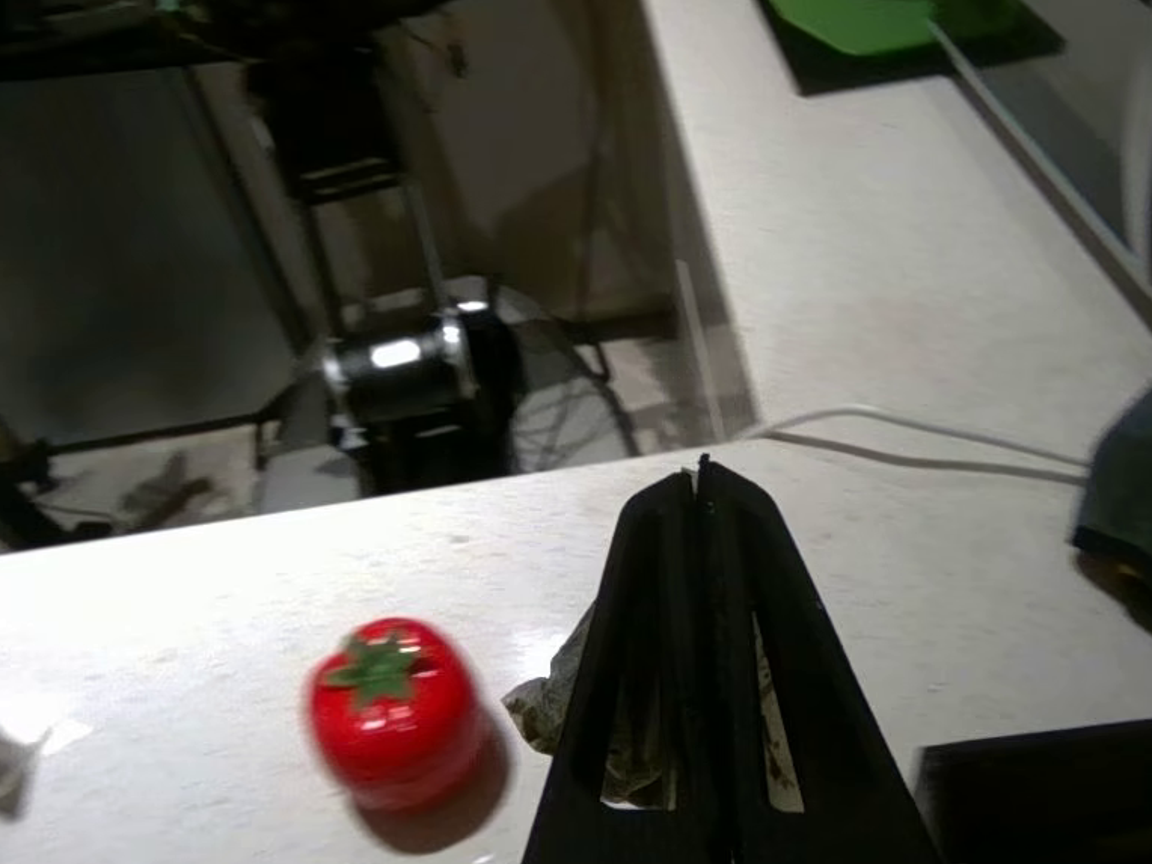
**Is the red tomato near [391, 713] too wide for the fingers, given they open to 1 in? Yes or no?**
Yes.

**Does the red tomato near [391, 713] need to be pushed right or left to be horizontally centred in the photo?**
Right.

